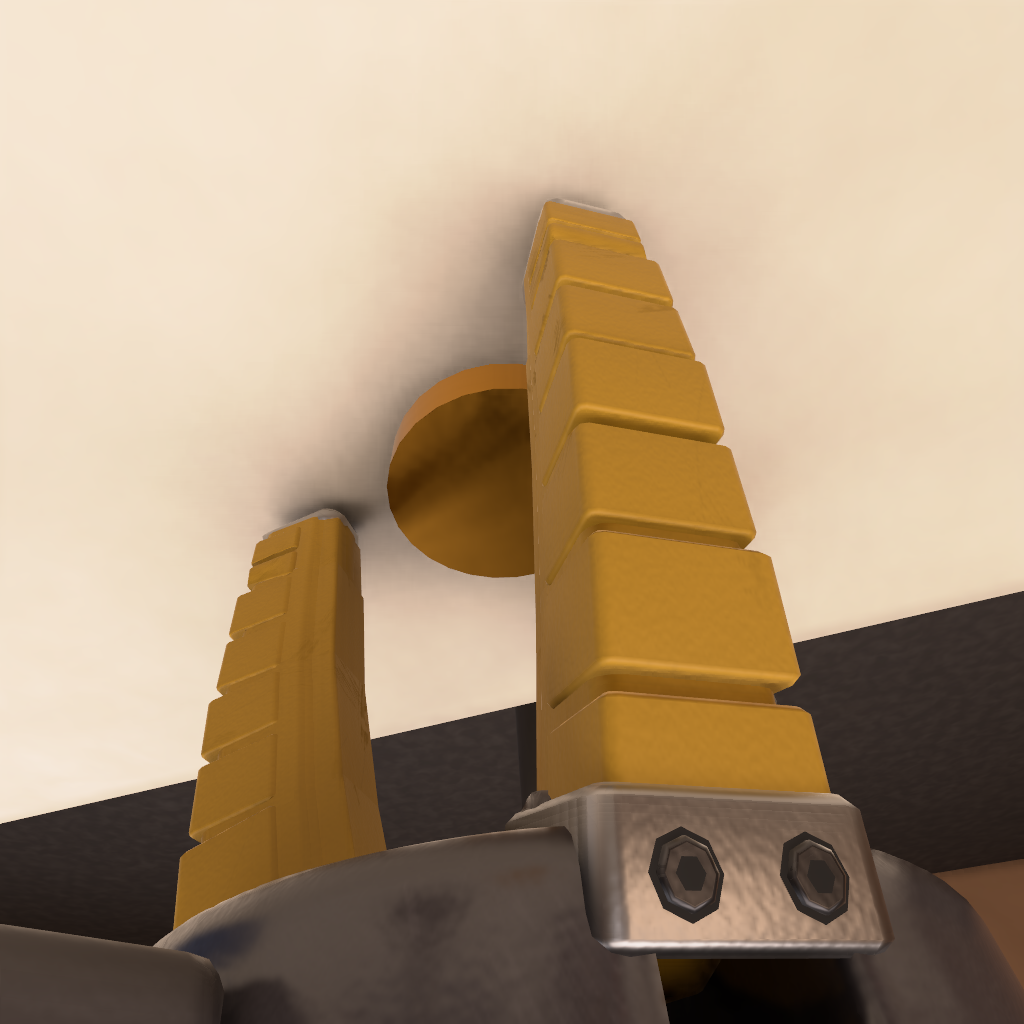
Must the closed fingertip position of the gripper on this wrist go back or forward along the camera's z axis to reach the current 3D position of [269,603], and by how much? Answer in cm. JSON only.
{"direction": "back", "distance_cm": 2.0}

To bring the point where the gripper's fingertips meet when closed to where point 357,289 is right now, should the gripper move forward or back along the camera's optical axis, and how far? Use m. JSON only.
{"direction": "back", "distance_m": 0.024}

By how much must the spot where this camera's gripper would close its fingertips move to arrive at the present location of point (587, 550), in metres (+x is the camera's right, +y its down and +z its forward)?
(0.007, 0.010, -0.093)

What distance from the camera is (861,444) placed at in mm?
149

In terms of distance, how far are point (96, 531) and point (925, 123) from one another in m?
0.206

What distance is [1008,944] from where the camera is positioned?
7.575 feet

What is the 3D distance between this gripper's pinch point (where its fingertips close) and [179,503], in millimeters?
85

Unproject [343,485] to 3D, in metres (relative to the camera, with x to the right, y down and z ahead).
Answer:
(-0.043, -0.007, 0.148)

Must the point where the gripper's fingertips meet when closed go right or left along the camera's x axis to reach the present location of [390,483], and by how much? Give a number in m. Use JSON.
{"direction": "left", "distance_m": 0.028}

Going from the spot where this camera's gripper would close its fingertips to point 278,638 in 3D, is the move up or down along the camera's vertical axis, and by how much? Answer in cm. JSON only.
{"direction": "down", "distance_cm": 3.1}

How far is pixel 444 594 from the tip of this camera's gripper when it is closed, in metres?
0.050

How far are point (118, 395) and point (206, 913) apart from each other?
0.397 ft

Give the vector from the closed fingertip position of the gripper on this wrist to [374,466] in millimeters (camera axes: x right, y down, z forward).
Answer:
(-34, -5, 3)

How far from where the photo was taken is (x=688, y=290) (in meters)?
0.121

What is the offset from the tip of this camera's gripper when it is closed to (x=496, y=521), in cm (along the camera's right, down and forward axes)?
(-0.3, 0.9, 0.1)

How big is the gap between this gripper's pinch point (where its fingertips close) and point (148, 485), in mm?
91

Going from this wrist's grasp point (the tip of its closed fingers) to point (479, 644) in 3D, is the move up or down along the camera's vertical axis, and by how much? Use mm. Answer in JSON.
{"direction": "down", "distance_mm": 50}

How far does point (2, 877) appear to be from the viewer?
2.029 meters

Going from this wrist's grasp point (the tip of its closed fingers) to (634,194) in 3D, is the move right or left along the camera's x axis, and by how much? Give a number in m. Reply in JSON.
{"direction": "right", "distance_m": 0.024}

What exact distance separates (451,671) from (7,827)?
2.417 metres
